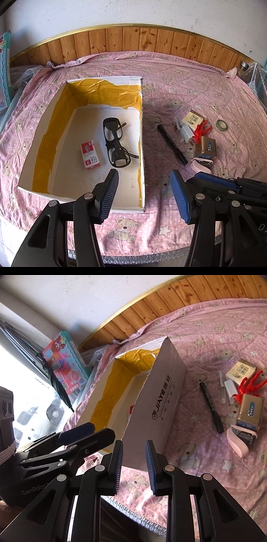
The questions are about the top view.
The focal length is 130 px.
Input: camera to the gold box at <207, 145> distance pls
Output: about 0.275m
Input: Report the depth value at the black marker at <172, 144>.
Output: about 0.320m
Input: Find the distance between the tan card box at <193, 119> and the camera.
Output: about 0.355m
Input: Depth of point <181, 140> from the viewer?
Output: about 0.338m
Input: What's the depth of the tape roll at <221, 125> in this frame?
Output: about 0.377m
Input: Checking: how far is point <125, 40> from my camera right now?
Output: about 0.553m
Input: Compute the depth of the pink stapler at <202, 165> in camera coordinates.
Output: about 0.275m
